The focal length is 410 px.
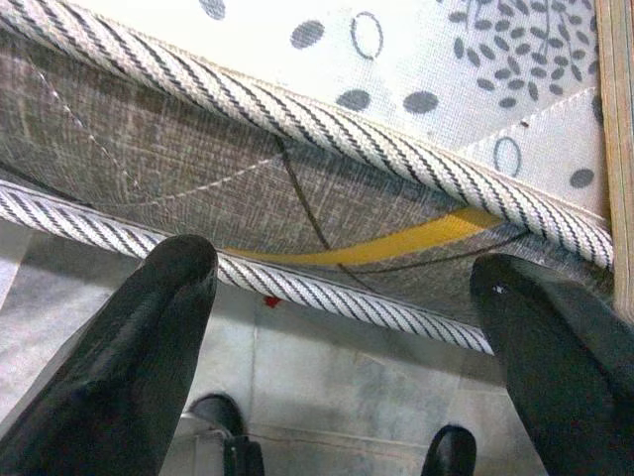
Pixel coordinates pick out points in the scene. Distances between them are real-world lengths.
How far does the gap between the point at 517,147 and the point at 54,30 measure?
113 millimetres

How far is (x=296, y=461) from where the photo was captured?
53.9cm

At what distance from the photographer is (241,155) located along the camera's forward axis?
0.318ft

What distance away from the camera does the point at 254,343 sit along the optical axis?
533 millimetres

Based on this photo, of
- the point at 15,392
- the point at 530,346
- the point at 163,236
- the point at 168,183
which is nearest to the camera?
the point at 530,346

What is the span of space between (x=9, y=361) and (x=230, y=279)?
481 millimetres

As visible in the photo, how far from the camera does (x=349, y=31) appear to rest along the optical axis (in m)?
0.100

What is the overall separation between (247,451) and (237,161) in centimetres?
22.8

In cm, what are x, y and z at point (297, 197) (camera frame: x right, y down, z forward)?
(-0.7, -1.0, 10.4)

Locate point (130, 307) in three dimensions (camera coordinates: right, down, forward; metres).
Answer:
(-0.032, 0.011, 0.066)

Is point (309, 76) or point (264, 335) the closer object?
point (309, 76)

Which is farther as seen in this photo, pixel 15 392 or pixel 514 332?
pixel 15 392

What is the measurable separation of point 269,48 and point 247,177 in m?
0.031

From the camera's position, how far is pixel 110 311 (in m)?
0.066

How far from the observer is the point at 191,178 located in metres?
0.103

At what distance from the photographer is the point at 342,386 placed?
55.8cm

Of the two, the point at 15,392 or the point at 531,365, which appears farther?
the point at 15,392

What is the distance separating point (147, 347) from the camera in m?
0.063

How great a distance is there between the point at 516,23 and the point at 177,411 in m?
0.131

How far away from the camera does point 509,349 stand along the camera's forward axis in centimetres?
8.6

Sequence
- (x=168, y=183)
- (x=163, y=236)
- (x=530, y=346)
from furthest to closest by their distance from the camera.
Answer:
(x=163, y=236)
(x=168, y=183)
(x=530, y=346)

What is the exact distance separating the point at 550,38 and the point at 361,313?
0.372 ft

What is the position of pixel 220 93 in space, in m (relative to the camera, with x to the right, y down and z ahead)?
(-0.023, -0.032, 0.090)
